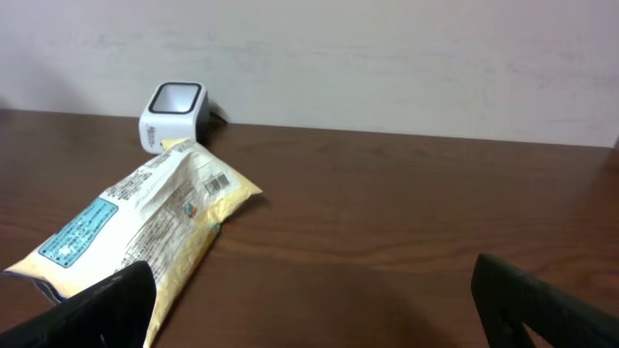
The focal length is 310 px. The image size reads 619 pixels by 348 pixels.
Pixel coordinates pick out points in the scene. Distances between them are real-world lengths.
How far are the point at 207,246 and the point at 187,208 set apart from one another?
4.9 cm

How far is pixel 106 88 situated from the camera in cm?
61.0

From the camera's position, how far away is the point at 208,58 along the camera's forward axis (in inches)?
22.16

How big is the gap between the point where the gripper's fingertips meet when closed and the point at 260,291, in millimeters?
210

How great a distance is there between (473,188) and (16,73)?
2.795ft

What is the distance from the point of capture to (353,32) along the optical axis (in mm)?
520

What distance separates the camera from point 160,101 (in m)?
0.502

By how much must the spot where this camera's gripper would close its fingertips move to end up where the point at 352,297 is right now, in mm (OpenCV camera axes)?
(42, 78, 190)

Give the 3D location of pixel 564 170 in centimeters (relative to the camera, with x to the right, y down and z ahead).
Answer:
(41.2, -0.3, 49.6)

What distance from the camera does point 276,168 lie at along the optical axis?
478 millimetres

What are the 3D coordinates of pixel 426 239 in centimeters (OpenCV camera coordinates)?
(13.4, 7.5, 35.3)

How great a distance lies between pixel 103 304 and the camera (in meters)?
0.071

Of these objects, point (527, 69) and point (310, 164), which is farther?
point (527, 69)

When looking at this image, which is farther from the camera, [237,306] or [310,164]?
[310,164]

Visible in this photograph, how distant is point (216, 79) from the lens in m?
0.581

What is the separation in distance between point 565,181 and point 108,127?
2.572ft

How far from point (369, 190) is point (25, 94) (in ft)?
2.338

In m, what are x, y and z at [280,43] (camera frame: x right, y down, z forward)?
(-0.046, -0.222, 0.540)

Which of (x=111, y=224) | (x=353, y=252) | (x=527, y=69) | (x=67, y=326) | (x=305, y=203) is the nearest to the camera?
(x=67, y=326)

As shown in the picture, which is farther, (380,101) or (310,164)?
(380,101)

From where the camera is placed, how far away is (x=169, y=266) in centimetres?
27.1

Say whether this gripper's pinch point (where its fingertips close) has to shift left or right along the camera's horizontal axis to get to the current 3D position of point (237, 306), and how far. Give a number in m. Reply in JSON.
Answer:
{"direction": "left", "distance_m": 0.060}

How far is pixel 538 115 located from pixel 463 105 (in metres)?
0.136

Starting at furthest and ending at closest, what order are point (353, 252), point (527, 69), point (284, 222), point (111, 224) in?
1. point (527, 69)
2. point (284, 222)
3. point (353, 252)
4. point (111, 224)

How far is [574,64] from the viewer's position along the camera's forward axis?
20.31 inches

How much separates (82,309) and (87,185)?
0.439 meters

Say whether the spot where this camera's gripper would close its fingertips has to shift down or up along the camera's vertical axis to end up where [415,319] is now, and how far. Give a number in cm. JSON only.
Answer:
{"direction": "down", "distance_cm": 9.1}
